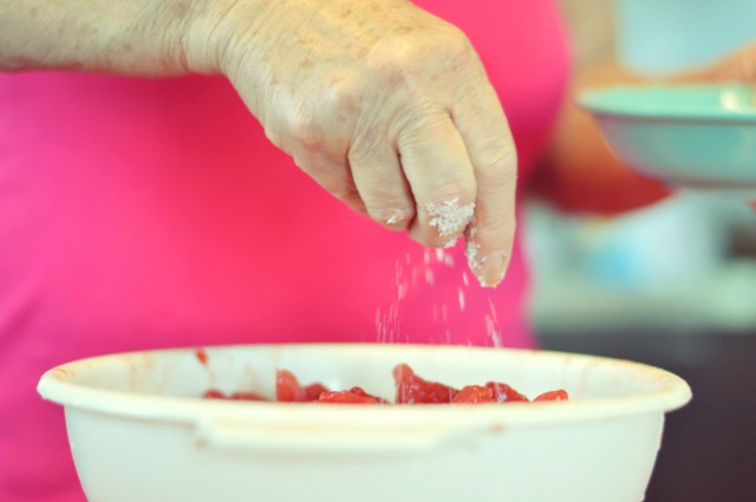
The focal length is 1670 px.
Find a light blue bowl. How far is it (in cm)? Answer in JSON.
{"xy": [680, 132], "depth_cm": 99.8}
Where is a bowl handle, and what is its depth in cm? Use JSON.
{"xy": [320, 439], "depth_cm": 64.5}
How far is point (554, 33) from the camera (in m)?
1.118
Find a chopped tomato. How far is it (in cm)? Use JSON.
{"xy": [419, 389], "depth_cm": 84.6}
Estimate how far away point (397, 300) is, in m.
1.005
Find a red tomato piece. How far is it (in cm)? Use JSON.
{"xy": [349, 397], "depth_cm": 75.1}
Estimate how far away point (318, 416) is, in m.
0.646
